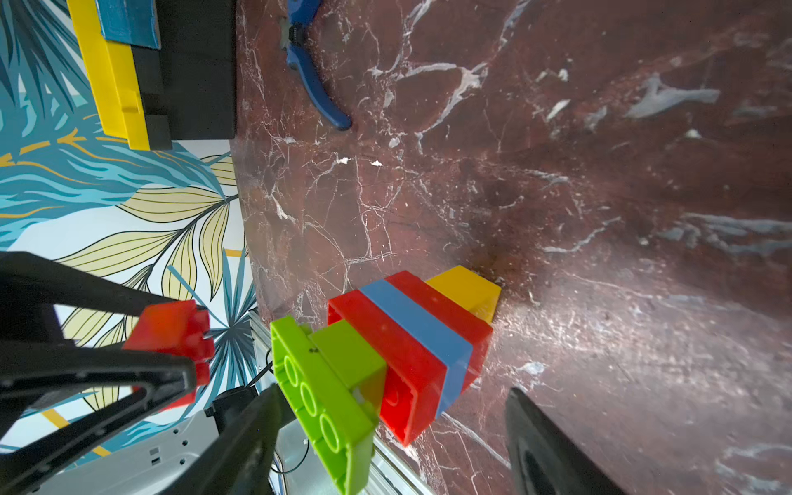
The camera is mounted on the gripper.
(1) Give the lateral move that would center the gripper on the long lime-green lego brick at column 309, row 380. Roughly is fine. Say it as you would aloud.
Solution: three centimetres to the left
